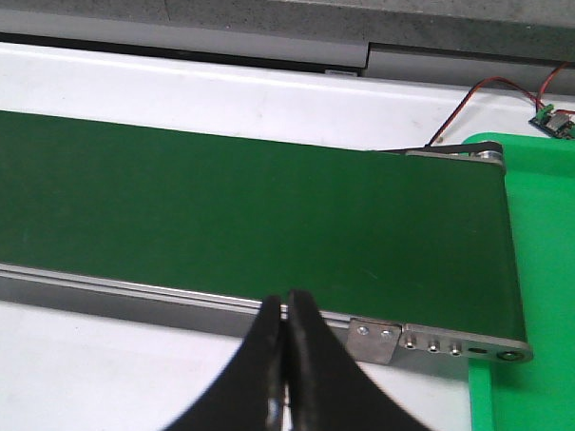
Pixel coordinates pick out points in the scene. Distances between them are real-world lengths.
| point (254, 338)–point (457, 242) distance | 279 mm |
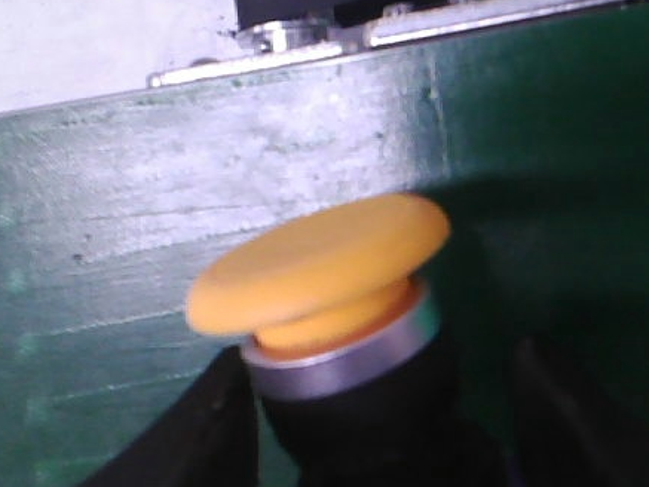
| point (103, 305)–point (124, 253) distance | 12 mm |
